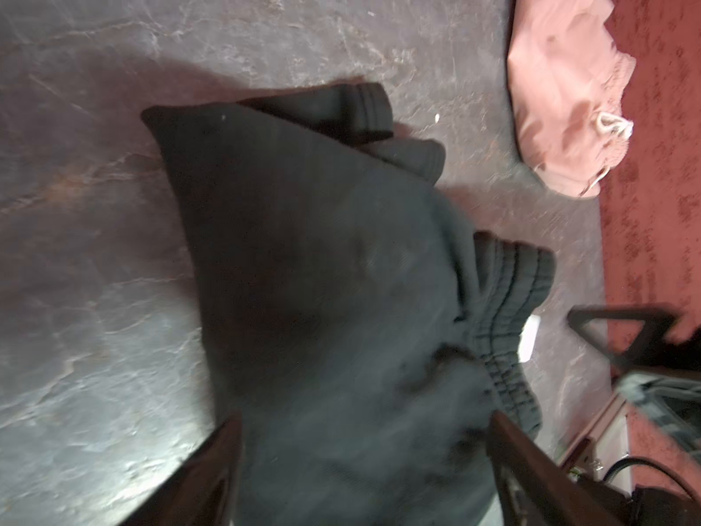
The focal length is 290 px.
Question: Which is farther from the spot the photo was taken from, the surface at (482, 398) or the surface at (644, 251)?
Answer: surface at (644, 251)

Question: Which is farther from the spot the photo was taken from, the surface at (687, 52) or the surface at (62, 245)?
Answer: surface at (687, 52)

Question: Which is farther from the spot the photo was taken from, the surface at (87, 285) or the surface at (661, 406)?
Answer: surface at (661, 406)

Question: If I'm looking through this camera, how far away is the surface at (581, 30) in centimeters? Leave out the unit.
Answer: 41.0

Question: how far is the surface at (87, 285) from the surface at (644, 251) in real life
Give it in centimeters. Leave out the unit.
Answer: 79.1

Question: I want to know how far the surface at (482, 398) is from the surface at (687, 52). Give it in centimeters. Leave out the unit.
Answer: 69.1

